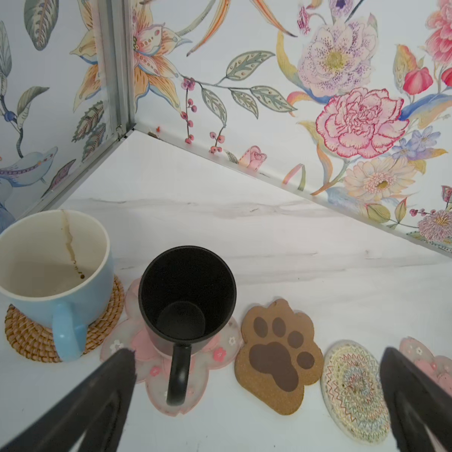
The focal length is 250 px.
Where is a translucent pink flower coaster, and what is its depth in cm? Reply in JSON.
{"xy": [129, 335], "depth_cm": 28.8}
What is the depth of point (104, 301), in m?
0.256
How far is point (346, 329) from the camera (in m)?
0.382
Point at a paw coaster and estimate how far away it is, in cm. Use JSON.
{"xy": [280, 358], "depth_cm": 32.1}
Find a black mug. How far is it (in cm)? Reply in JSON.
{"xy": [187, 287], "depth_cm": 30.0}
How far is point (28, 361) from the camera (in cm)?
24.9
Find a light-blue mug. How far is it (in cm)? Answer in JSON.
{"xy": [49, 262], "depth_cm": 26.2}
